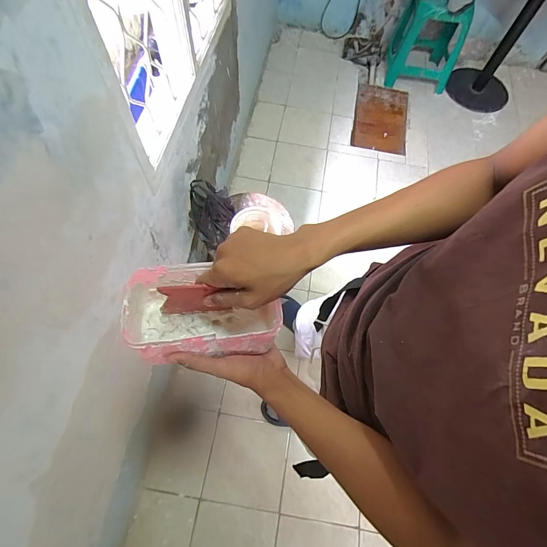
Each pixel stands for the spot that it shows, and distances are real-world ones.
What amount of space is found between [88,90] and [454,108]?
2.285 meters

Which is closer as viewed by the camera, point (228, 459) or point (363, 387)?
point (363, 387)

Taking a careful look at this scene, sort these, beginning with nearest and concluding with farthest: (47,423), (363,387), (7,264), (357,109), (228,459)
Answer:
(363,387), (7,264), (47,423), (228,459), (357,109)

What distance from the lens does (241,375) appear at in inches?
16.02

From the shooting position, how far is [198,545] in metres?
1.201

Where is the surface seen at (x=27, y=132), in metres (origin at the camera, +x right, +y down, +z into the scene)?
(-0.348, -0.200, 0.470)

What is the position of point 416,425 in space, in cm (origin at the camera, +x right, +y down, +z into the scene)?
(12.6, 13.3, 29.0)

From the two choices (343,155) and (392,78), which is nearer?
(343,155)

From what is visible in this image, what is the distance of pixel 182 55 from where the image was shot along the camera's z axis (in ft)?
3.362

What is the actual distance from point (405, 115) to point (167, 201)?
1837 mm

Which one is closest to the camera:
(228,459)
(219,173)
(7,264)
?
(7,264)

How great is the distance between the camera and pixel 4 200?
0.466 meters

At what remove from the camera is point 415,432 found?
28.9 centimetres

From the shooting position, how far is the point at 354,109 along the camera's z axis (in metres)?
2.156

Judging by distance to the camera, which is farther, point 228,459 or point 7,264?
point 228,459

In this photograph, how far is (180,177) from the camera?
1.110 metres

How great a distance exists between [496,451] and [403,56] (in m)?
2.569

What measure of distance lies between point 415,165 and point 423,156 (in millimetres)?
86

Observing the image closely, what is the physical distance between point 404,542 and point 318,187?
1735mm

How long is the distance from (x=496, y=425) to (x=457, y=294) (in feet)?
0.349

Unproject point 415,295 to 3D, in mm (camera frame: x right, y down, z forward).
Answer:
(144, 22, 335)

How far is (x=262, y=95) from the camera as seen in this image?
6.956 feet

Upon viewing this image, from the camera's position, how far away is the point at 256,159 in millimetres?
1905
